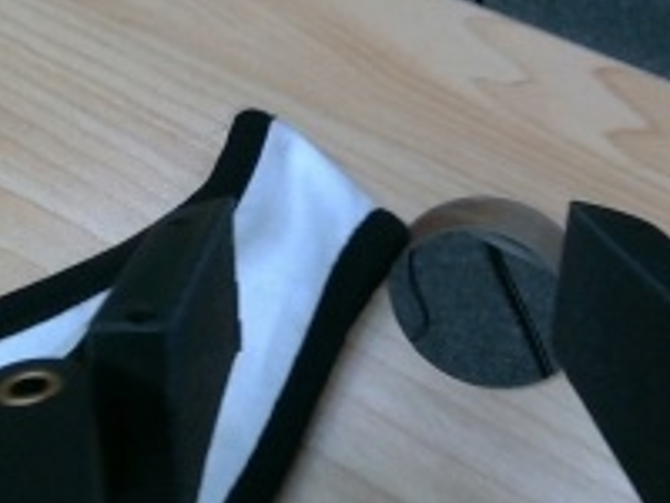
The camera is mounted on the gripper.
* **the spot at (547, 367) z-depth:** 17 centimetres
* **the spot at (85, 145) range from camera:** 19 centimetres
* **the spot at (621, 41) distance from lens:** 116 centimetres
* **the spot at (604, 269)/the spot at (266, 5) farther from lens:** the spot at (266, 5)
